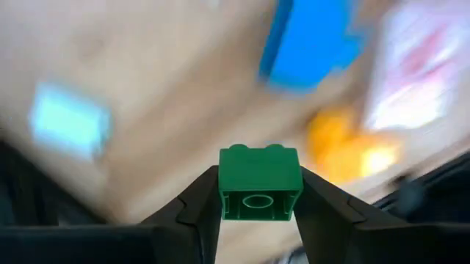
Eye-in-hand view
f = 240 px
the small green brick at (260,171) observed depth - 3.4 in
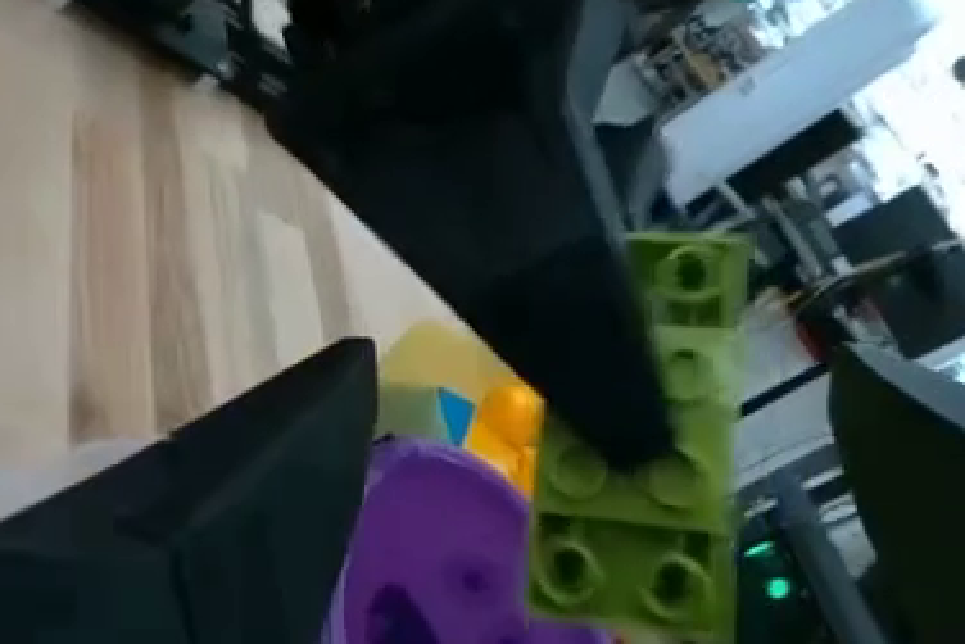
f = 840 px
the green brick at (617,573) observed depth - 5.0 in
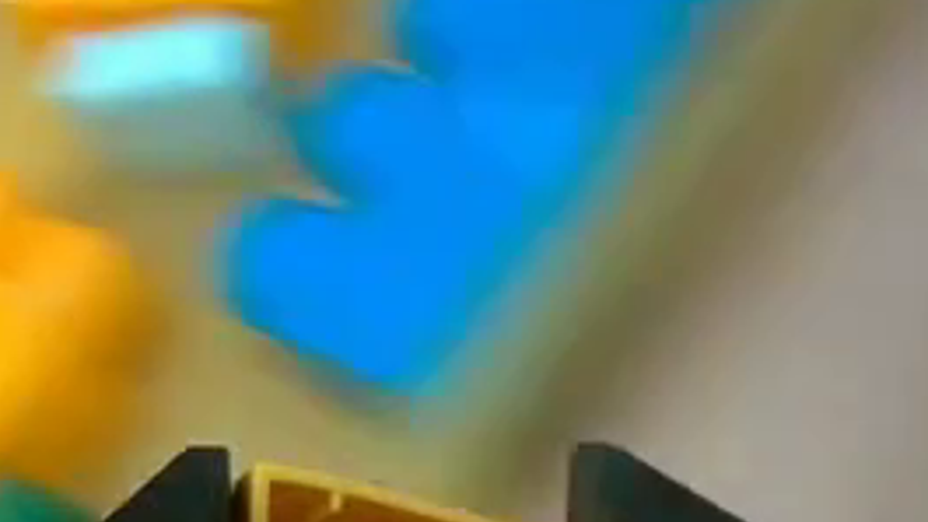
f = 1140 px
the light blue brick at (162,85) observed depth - 8.8 in
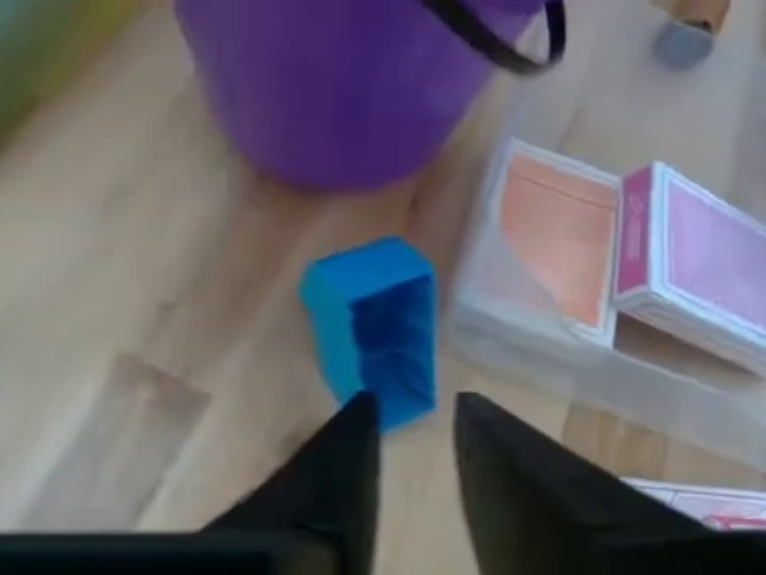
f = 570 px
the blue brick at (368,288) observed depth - 6.7 in
